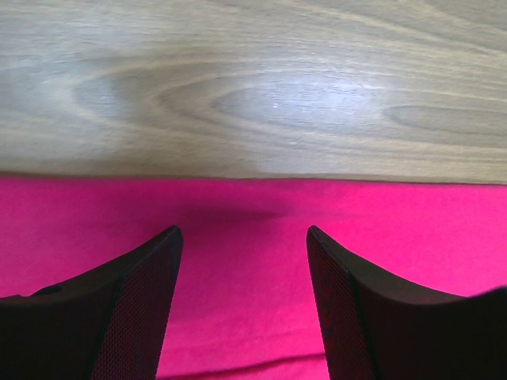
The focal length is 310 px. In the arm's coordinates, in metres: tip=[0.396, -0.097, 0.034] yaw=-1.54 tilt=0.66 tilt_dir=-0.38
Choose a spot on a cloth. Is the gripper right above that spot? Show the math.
Cloth: pixel (245, 261)
Going straight down, the gripper lands at: (235, 222)
Error right in the image ≈ 0.005 m
Error up in the image ≈ -0.024 m
Image right, in the arm's axes = (cos(yaw), sin(yaw)) = (cos(-1.54), sin(-1.54)) = (0.031, -1.000)
Image up, in the arm's axes = (-sin(yaw), cos(yaw)) = (1.000, 0.031)
Move = error right · image right + error up · image up = 0.005 · (0.031, -1.000) + (-0.024) · (1.000, 0.031) = (-0.024, -0.006) m
Goal = tip + move = (0.396, -0.097) + (-0.024, -0.006) = (0.372, -0.103) m
Distance to move = √((-0.024)² + (-0.006)²) = 0.025 m
Lined up (within 0.02 m)? 0.025 ≥ 0.02, so no
